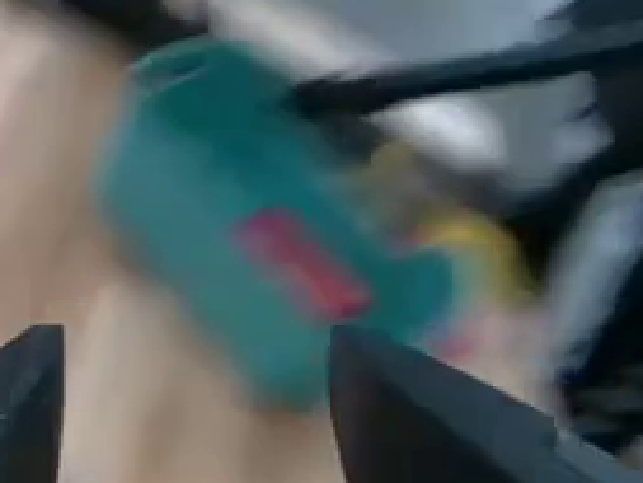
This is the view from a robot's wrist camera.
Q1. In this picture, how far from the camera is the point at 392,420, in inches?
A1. The depth is 3.6 in.

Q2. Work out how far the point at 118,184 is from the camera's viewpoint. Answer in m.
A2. Maybe 0.429 m.

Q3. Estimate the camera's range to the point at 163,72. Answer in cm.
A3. It's 45.0 cm away.

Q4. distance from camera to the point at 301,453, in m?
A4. Looks like 0.426 m.

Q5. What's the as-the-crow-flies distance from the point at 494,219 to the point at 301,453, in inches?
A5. Somewhere around 11.9 in.

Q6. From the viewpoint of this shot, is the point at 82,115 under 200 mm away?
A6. no

